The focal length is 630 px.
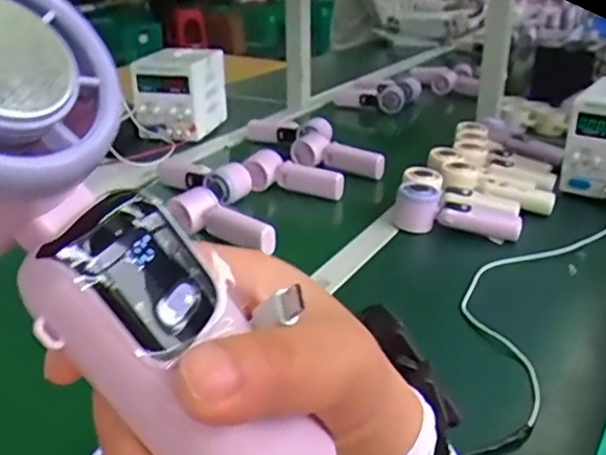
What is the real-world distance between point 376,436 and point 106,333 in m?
0.123

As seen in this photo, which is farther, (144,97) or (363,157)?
(144,97)

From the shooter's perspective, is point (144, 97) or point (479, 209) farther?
point (144, 97)

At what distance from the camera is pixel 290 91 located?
160.2 centimetres

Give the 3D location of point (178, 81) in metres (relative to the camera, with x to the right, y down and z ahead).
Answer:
(-0.242, -0.283, 1.216)

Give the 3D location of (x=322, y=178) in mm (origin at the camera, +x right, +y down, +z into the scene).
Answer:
(30, -76, 981)

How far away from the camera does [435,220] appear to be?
0.878 m

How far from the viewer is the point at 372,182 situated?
3.572 ft

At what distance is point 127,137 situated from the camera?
126.6cm

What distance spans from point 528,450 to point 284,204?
0.613 m

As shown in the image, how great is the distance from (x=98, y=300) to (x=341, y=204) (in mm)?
872

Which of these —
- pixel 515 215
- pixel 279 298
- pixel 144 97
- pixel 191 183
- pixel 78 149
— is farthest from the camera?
pixel 144 97

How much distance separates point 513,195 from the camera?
90.9 centimetres

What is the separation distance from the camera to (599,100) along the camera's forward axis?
882 millimetres

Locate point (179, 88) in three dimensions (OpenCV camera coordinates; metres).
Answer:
(-0.241, -0.271, 1.220)

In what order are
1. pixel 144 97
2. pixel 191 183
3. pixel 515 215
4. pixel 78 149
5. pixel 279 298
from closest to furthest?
1. pixel 78 149
2. pixel 279 298
3. pixel 515 215
4. pixel 191 183
5. pixel 144 97

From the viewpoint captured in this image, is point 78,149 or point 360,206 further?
point 360,206

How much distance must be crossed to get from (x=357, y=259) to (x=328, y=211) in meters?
0.259

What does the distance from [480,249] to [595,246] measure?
0.461 feet

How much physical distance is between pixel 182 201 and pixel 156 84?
0.461m

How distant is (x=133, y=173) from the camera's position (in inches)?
42.23

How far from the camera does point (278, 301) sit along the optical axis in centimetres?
17.4

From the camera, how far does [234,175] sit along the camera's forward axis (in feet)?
3.184
